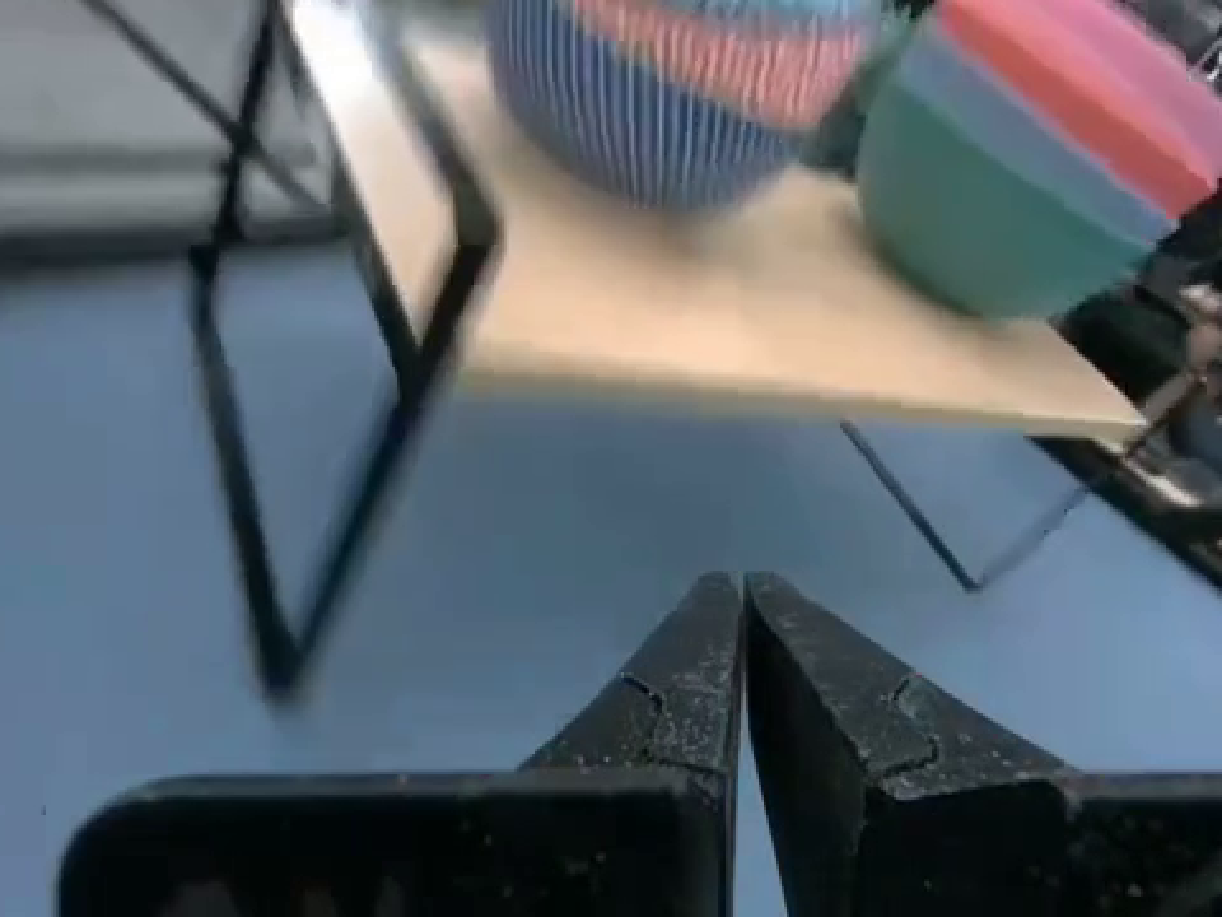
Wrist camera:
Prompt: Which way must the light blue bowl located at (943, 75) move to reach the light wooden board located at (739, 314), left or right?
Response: left

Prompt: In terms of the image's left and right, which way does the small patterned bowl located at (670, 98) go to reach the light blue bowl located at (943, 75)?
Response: right

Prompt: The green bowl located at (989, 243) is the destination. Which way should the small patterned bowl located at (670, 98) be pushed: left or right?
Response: right

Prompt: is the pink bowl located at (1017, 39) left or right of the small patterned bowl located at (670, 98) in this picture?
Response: right

